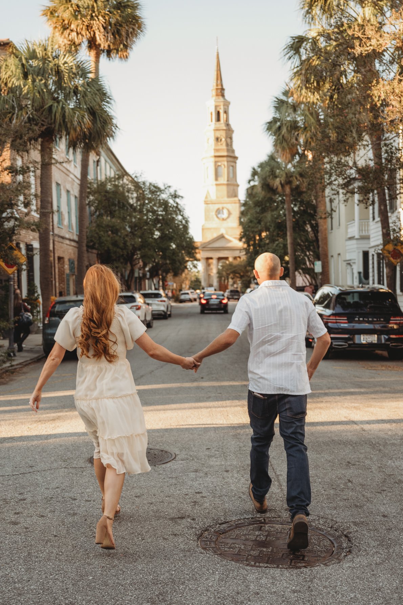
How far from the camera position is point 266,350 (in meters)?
4.40

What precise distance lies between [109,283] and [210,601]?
190cm

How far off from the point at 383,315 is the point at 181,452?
906 centimetres

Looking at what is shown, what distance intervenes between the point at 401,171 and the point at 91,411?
14.3m

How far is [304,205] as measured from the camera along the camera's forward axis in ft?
141

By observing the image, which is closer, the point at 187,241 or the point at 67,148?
the point at 67,148

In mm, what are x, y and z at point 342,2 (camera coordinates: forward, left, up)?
(15619, -3301, 6997)

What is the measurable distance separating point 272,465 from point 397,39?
9730 millimetres

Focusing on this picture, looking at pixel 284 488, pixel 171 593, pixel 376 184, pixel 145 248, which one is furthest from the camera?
pixel 145 248

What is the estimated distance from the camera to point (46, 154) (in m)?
20.4

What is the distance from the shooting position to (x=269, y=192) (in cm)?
4052

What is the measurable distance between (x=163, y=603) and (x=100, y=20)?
77.6 feet

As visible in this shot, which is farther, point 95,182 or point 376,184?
point 95,182

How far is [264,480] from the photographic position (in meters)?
4.65

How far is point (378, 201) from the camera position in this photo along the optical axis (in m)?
18.1

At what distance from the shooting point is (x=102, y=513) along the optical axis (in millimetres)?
4422

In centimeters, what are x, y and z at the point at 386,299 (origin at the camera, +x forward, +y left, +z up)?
(1484, -410, 6)

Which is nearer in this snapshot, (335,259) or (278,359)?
(278,359)

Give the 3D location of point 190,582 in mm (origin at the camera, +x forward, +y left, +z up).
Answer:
(3616, 58, -1509)

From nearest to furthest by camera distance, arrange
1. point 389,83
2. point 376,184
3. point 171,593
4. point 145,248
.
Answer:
point 171,593 < point 389,83 < point 376,184 < point 145,248

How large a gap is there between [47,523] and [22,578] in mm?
893

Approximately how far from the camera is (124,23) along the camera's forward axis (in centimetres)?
2435

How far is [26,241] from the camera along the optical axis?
26916mm
